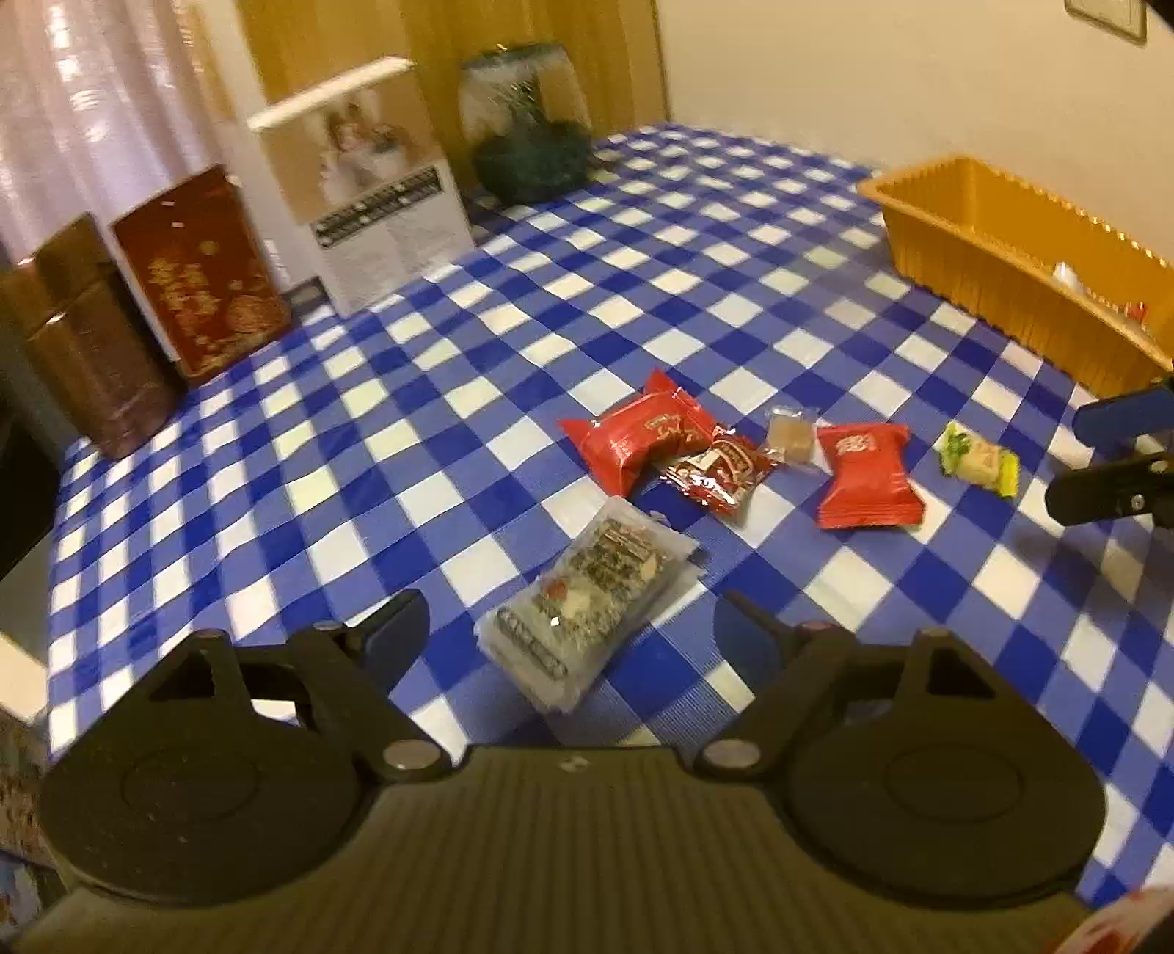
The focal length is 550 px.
Prompt: pos of the grey snack packet relative to cam, x right, y up, z backward, in cm
Response: (0.5, -5.2, -19.5)

Prompt: position of the red packets wrt camera, x right, y up, z backward, units cm?
Response: (3.4, 1.0, -24.1)

